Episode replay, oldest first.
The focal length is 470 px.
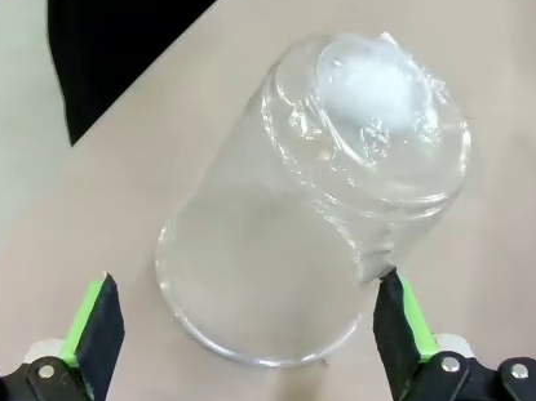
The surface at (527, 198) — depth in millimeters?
About 270 mm.
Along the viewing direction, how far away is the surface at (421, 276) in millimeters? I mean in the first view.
220 mm.
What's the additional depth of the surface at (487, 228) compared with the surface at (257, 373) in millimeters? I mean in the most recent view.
Depth difference is 70 mm.
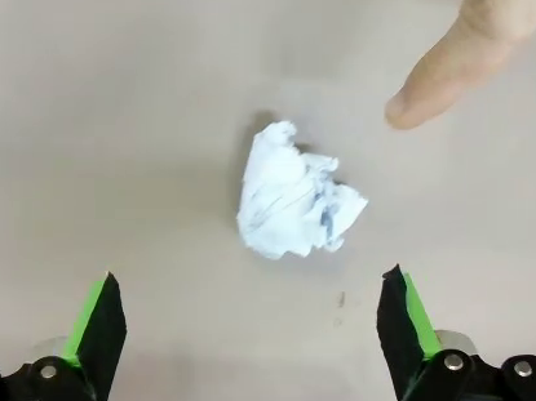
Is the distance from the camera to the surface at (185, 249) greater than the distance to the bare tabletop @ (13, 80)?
Yes.
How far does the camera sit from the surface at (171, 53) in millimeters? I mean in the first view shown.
Close to 249 mm.
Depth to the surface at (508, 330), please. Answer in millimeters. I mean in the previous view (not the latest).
Close to 217 mm.
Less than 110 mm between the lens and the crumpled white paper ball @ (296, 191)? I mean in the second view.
No.
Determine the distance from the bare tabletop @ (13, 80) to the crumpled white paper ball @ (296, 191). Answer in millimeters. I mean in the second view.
Roughly 128 mm.
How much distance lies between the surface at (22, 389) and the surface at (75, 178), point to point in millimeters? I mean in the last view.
It comes to 119 mm.
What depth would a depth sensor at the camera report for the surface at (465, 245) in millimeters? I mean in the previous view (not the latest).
Around 237 mm.
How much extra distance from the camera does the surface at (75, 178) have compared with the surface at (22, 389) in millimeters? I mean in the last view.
It's 103 mm deeper.
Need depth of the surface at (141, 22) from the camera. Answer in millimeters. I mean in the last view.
Roughly 177 mm from the viewpoint.
